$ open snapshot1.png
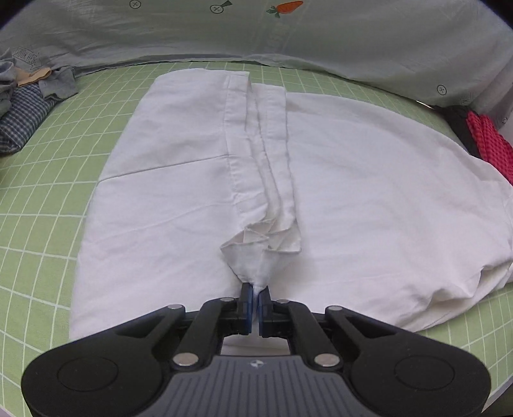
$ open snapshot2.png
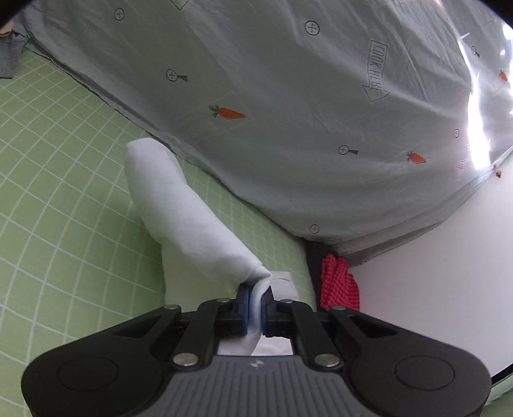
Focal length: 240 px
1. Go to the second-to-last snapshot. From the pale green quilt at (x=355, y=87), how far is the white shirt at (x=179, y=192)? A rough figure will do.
487 mm
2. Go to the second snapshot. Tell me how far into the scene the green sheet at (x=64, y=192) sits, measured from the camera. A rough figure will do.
216 mm
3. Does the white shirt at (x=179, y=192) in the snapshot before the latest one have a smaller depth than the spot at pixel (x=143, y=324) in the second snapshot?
no
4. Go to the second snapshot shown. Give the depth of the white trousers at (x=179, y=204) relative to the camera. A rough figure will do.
170 mm
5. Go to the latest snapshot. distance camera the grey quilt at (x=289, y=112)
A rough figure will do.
439 mm
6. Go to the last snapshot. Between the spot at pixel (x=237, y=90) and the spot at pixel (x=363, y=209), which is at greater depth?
the spot at pixel (x=363, y=209)
